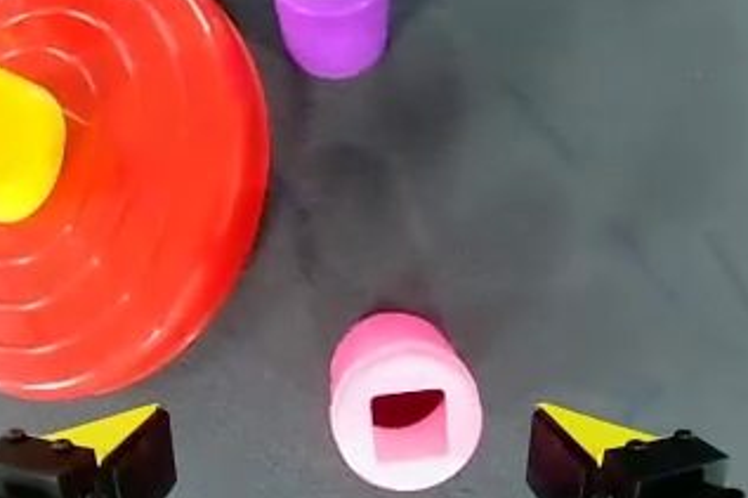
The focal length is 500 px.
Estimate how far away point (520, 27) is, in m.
0.165
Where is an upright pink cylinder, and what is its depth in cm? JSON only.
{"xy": [402, 400], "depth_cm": 11.0}
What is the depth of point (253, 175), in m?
0.150
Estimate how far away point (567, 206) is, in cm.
16.3
